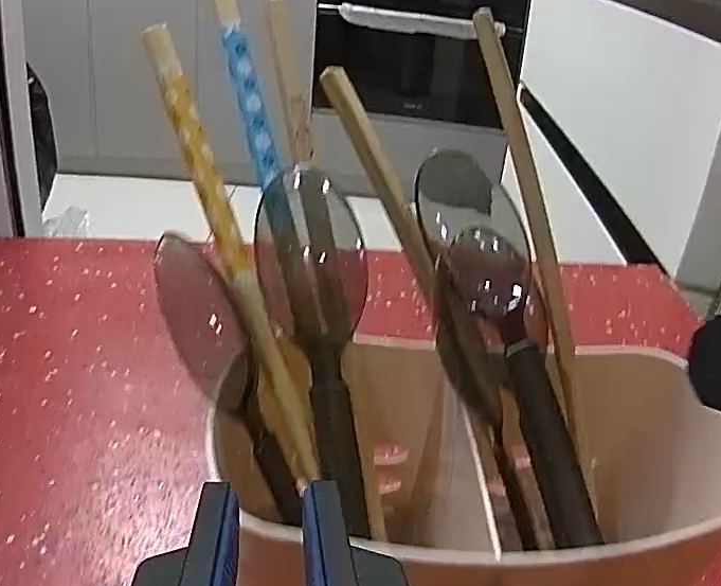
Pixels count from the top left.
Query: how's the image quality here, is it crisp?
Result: not really, it's a bit soft and grainy, though the main objects are still easy to make out.
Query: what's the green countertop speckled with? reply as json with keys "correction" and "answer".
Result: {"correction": "the countertop is red, not green", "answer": "small whitish specks"}
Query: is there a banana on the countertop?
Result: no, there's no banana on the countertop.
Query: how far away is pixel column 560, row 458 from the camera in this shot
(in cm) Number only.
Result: 18.5
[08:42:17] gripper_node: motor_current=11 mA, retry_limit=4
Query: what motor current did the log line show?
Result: the log line showed a motor current of 11 mA.
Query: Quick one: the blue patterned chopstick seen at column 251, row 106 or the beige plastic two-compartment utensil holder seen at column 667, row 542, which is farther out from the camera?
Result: blue patterned chopstick
